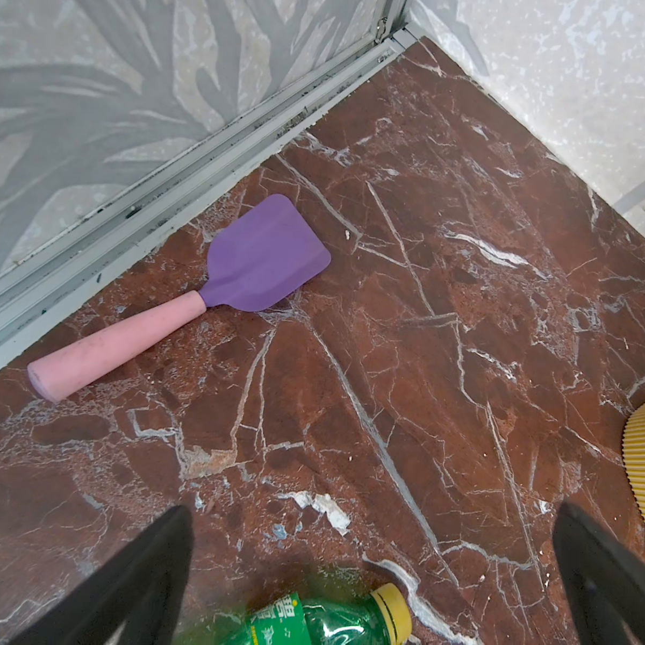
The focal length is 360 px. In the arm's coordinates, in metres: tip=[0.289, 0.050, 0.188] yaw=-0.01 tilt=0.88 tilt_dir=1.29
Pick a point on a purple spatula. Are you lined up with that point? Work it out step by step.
Purple spatula: at (267, 251)
Spot straight below the gripper: (287, 495)
Gap right in the image ≈ -0.031 m
Gap up in the image ≈ 0.166 m
Image right, in the arm's axes = (cos(yaw), sin(yaw)) = (cos(-0.01), sin(-0.01)) = (1.000, -0.010)
Image up, in the arm's axes = (-sin(yaw), cos(yaw)) = (0.010, 1.000)
Move = gap right · image right + gap up · image up = -0.031 · (1.000, -0.010) + 0.166 · (0.010, 1.000) = (-0.029, 0.166) m
Target = tip + move = (0.289, 0.050) + (-0.029, 0.166) = (0.260, 0.216) m
Length of the move = √((-0.029)² + 0.166²) = 0.169 m
Lined up (within 0.02 m)? 0.169 ≥ 0.02, so no
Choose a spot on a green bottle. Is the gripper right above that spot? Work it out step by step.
Green bottle: at (296, 621)
Spot straight below the gripper: (287, 495)
Gap right in the image ≈ 0.006 m
Gap up in the image ≈ -0.061 m
Image right, in the arm's axes = (cos(yaw), sin(yaw)) = (cos(-0.01), sin(-0.01)) = (1.000, -0.010)
Image up, in the arm's axes = (-sin(yaw), cos(yaw)) = (0.010, 1.000)
Move = gap right · image right + gap up · image up = 0.006 · (1.000, -0.010) + (-0.061) · (0.010, 1.000) = (0.005, -0.061) m
Target = tip + move = (0.289, 0.050) + (0.005, -0.061) = (0.294, -0.011) m
Length of the move = √(0.005² + (-0.061)²) = 0.061 m
Lined up (within 0.02 m)? 0.061 ≥ 0.02, so no
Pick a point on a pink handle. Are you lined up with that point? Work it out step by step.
Pink handle: at (74, 366)
Spot straight below the gripper: (287, 495)
Gap right in the image ≈ -0.134 m
Gap up in the image ≈ 0.070 m
Image right, in the arm's axes = (cos(yaw), sin(yaw)) = (cos(-0.01), sin(-0.01)) = (1.000, -0.010)
Image up, in the arm's axes = (-sin(yaw), cos(yaw)) = (0.010, 1.000)
Move = gap right · image right + gap up · image up = -0.134 · (1.000, -0.010) + 0.070 · (0.010, 1.000) = (-0.133, 0.071) m
Target = tip + move = (0.289, 0.050) + (-0.133, 0.071) = (0.156, 0.121) m
Length of the move = √((-0.133)² + 0.071²) = 0.151 m
Lined up (within 0.02 m)? 0.151 ≥ 0.02, so no
